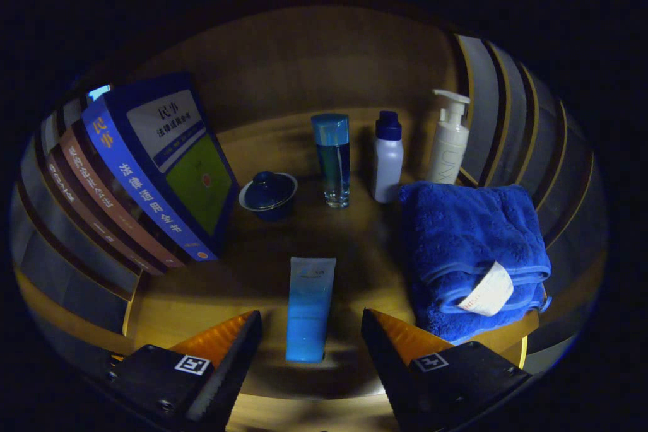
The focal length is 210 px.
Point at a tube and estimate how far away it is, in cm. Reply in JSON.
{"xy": [311, 271], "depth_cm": 22.0}
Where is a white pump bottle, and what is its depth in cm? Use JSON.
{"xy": [451, 135], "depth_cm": 17.8}
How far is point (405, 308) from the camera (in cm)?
18.1
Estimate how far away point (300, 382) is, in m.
0.15
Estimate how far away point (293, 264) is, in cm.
23.0
